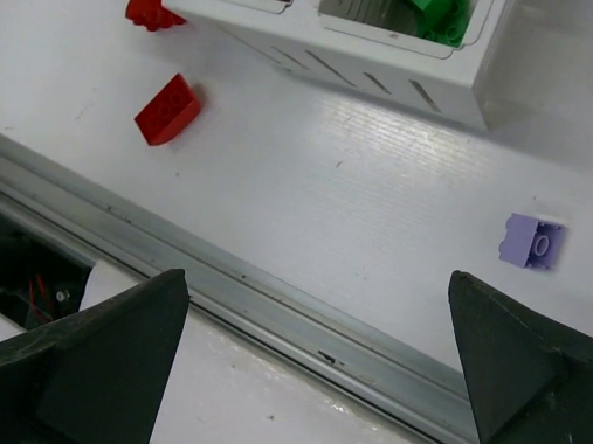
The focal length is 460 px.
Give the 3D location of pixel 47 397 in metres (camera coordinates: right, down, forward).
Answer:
(-0.043, 0.030, 0.082)

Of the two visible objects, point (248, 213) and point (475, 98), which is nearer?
point (475, 98)

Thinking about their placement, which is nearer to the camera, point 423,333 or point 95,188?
point 423,333

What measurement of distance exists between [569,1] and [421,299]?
0.743ft

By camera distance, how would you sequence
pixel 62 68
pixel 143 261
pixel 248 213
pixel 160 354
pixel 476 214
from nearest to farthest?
pixel 160 354 → pixel 476 214 → pixel 248 213 → pixel 143 261 → pixel 62 68

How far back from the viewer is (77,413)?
0.09 m

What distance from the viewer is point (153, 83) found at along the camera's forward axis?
445 mm

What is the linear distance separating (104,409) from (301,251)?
0.935ft

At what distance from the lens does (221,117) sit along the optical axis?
1.352ft

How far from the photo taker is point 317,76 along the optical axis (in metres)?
0.34

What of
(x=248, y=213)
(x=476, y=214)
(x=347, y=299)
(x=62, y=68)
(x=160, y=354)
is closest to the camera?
(x=160, y=354)

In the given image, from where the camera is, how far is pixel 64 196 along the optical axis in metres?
0.51

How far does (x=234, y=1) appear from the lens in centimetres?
24.8

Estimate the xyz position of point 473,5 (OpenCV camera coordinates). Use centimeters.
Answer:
(11.5, -14.1, 28.8)

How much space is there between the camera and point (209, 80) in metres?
0.42

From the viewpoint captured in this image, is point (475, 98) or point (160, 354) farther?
point (475, 98)

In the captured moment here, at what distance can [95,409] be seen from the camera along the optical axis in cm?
9.8

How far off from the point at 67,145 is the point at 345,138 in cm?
31.6

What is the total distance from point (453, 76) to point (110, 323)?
169mm

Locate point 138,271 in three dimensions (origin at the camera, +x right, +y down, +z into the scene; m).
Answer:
(-0.156, 0.050, 0.470)

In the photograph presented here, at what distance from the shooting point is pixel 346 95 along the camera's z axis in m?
0.36

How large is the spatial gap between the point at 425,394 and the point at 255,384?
14.5cm

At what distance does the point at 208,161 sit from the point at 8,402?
358 mm
